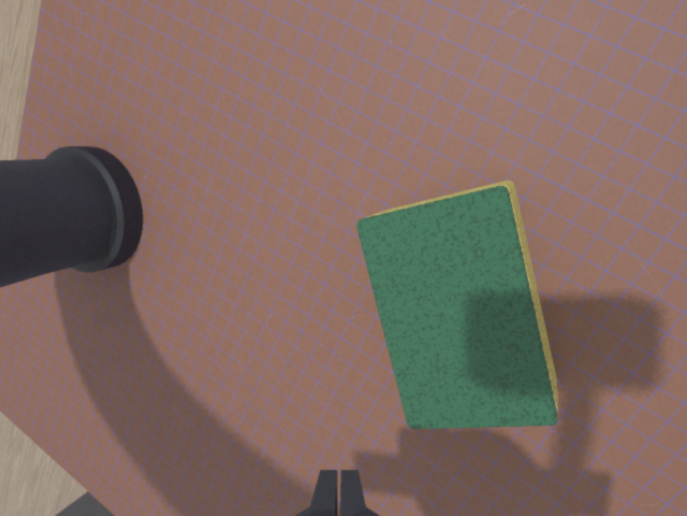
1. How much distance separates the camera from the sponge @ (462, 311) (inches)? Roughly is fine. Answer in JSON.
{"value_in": 9}
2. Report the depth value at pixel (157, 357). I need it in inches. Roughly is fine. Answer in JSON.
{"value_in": 14}
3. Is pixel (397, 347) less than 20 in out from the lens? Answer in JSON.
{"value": true}
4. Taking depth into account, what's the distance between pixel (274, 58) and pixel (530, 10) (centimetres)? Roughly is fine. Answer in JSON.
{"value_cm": 14}
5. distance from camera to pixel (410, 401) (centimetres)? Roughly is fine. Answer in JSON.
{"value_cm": 24}
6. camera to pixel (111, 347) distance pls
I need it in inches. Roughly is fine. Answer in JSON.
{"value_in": 15}
